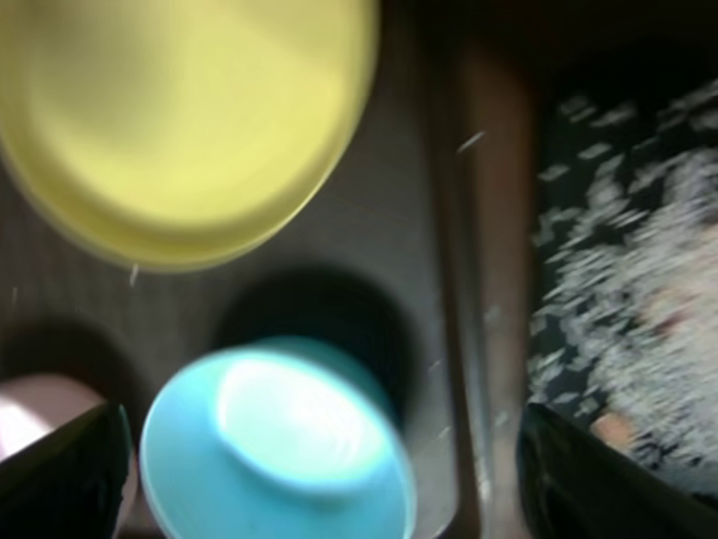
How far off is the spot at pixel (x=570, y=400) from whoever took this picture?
21.7 centimeters.
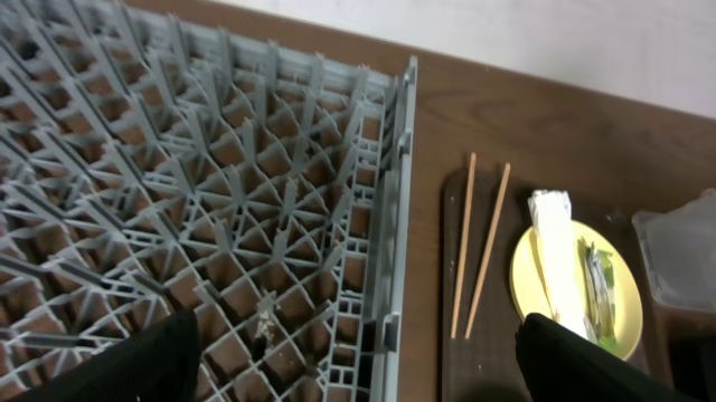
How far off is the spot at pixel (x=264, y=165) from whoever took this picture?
43.1 centimeters.
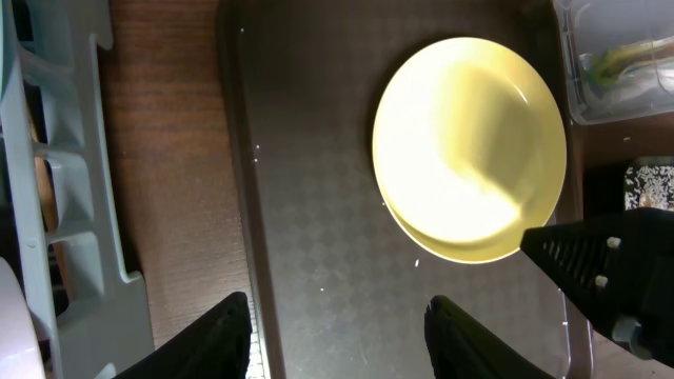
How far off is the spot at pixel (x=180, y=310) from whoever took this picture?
24.1 centimeters.
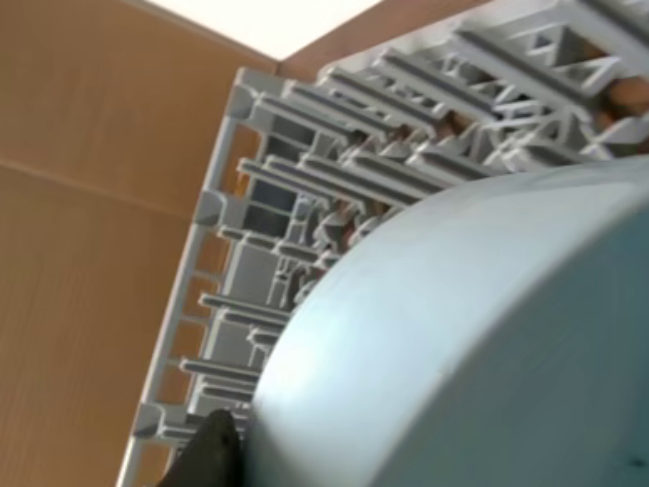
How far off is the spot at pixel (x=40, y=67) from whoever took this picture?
53.9 centimeters.
